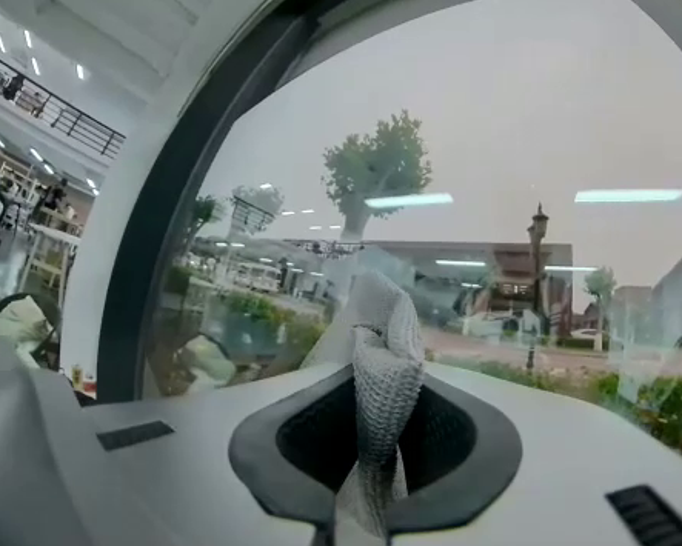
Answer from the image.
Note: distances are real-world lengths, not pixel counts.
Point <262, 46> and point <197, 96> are 38.4 cm apart.
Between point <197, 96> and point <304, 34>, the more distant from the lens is point <304, 34>.
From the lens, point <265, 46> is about 71.1 cm away.
